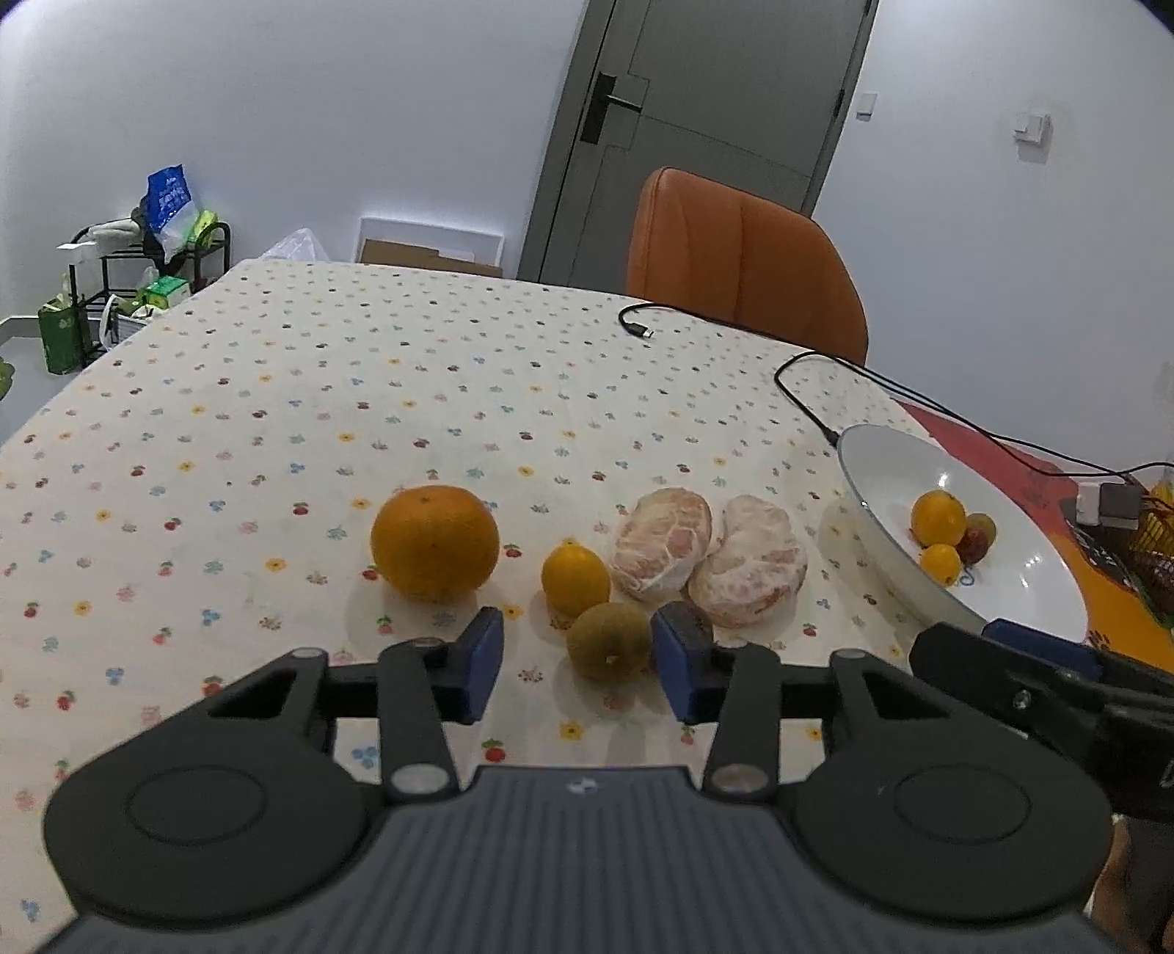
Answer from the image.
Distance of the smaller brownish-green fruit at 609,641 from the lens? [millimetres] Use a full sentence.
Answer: The z-distance from the camera to the smaller brownish-green fruit at 609,641 is 168 mm.
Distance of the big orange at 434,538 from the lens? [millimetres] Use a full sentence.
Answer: The z-distance from the camera to the big orange at 434,538 is 168 mm.
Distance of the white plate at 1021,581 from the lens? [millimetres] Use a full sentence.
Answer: The z-distance from the camera to the white plate at 1021,581 is 282 mm.
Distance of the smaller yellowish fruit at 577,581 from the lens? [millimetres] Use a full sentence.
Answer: The z-distance from the camera to the smaller yellowish fruit at 577,581 is 190 mm.
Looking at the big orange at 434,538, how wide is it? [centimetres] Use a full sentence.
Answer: The real-world width of the big orange at 434,538 is close to 4.3 cm.
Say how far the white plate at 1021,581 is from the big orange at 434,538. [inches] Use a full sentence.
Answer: The big orange at 434,538 lies at a distance from the white plate at 1021,581 of about 14.6 in.
